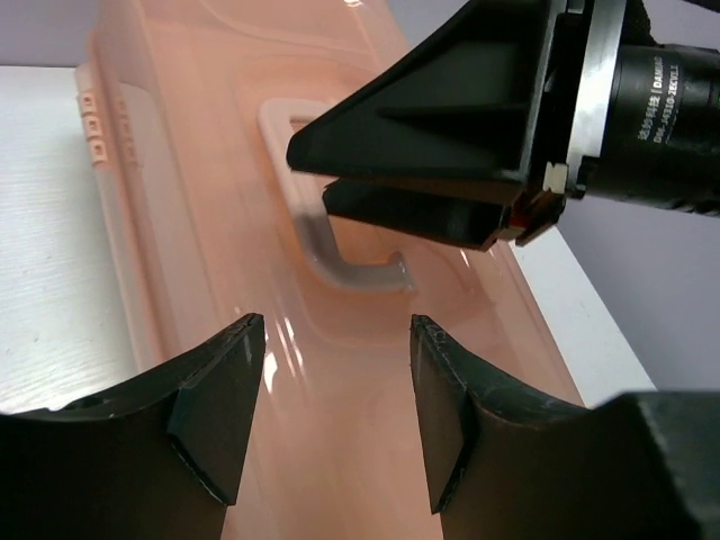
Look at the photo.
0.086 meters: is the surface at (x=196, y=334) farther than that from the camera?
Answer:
yes
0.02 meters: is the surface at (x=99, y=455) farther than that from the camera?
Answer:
yes
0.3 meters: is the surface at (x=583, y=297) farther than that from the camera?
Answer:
yes
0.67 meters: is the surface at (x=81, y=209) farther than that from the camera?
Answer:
no
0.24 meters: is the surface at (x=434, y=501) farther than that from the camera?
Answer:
no
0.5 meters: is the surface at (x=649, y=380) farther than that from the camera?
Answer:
yes
